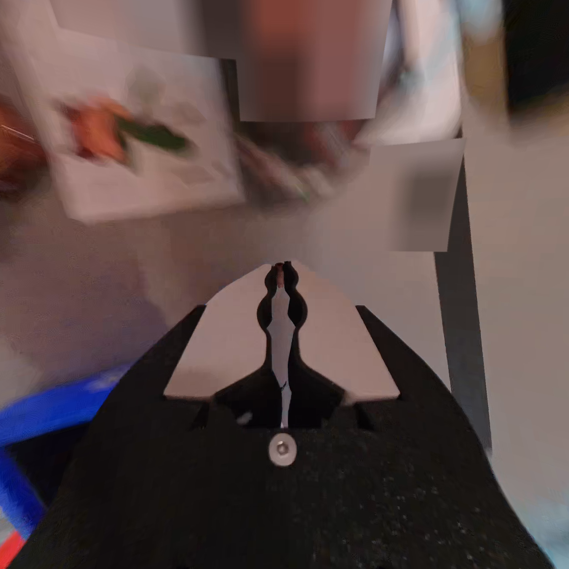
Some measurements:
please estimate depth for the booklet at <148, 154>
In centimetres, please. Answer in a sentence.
The range from the camera to the booklet at <148, 154> is 24.8 centimeters.
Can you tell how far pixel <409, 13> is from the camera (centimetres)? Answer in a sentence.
Pixel <409, 13> appears at a camera distance of 24.0 centimeters.
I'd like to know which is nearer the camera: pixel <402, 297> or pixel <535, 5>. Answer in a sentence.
In the depth comparison of pixel <402, 297> and pixel <535, 5>, the closer one is pixel <535, 5>.
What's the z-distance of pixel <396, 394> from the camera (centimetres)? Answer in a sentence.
The depth of pixel <396, 394> is 6.4 centimeters.
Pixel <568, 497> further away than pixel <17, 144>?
Yes.
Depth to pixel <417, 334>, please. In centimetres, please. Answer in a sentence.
The distance between the lens and pixel <417, 334> is 30.2 centimeters.
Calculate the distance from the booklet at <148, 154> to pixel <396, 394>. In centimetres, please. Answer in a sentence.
The booklet at <148, 154> and pixel <396, 394> are 30.0 centimeters apart.
